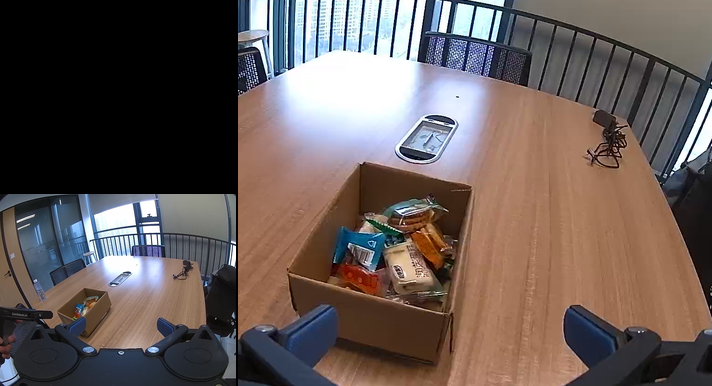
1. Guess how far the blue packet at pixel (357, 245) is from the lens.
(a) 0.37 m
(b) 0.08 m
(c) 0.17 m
a
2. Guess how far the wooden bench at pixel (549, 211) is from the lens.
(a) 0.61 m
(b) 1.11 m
a
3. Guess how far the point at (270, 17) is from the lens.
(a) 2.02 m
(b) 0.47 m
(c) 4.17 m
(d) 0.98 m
a
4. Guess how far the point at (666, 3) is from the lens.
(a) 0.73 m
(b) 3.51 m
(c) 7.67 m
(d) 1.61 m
d
